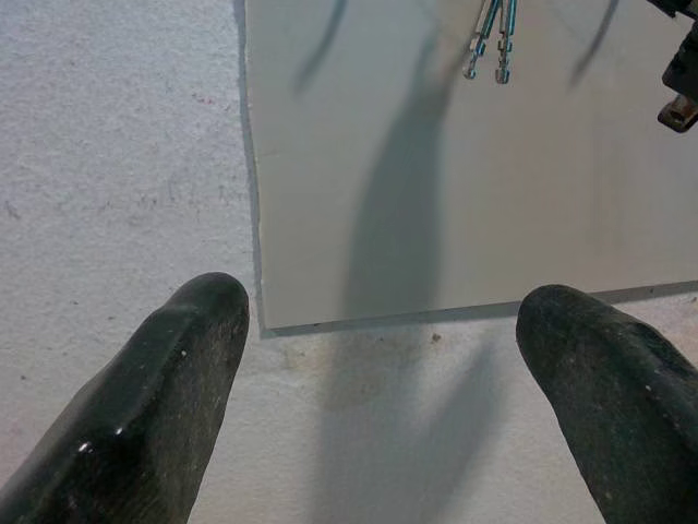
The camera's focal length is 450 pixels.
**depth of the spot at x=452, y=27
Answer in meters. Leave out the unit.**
0.189

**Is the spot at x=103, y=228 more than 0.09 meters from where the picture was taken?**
Yep

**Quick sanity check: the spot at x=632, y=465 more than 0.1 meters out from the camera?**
Nope

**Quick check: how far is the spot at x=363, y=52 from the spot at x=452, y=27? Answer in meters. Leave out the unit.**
0.040

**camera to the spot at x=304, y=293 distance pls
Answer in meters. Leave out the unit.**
0.215

